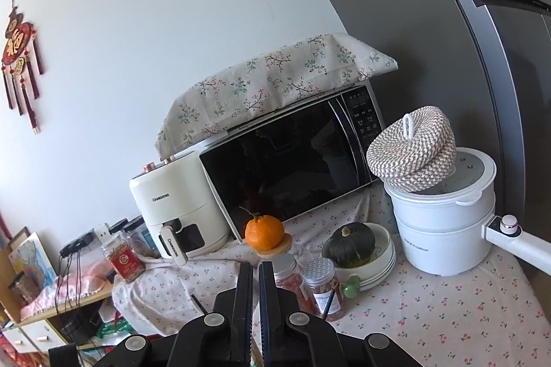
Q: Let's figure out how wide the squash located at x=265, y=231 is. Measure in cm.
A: 8.1 cm
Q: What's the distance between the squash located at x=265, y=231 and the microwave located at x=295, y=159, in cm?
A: 19.5 cm
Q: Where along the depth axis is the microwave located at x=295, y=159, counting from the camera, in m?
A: 0.590 m
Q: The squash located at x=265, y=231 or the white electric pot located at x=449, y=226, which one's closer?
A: The white electric pot
